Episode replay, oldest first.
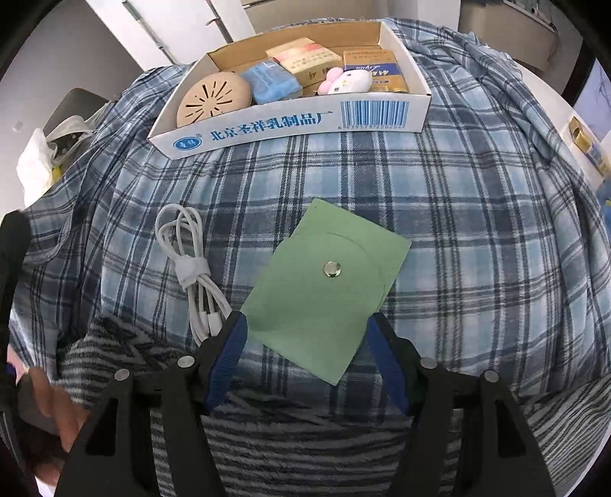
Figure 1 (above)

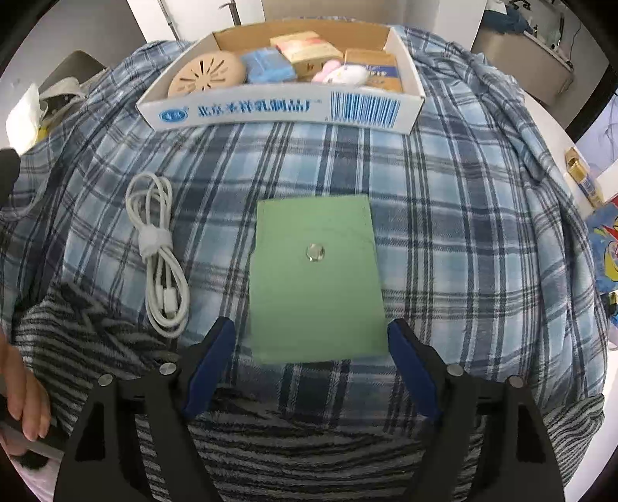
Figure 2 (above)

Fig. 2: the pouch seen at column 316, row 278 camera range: 5 inches
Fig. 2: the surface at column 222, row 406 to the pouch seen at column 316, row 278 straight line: 3 inches
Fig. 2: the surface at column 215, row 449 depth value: 3 inches
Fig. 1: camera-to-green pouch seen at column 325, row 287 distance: 5 inches
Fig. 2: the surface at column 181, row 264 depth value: 5 inches
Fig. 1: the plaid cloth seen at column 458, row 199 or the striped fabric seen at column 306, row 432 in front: the striped fabric
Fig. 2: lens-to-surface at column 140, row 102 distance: 6 inches
